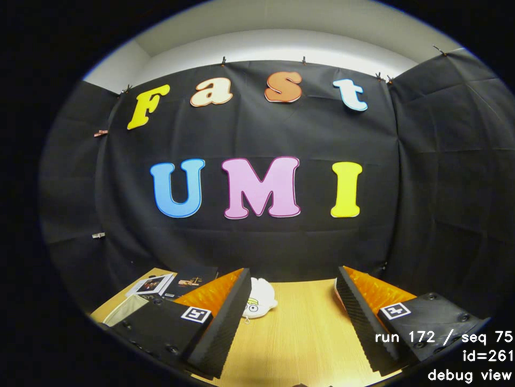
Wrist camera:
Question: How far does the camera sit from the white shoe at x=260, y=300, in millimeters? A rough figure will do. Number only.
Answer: 467

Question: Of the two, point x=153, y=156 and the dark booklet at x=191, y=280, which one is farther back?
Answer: point x=153, y=156

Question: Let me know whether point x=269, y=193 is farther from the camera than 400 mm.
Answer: yes

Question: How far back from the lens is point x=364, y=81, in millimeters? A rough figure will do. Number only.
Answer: 726

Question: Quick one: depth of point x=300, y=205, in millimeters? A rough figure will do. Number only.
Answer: 796

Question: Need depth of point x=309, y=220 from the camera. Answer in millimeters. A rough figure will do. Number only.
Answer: 796

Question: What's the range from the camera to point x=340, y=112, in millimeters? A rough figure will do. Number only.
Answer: 754

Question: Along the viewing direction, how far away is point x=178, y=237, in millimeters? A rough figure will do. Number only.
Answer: 845

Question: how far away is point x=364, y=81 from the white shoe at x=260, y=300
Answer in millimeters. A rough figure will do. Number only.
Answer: 1377

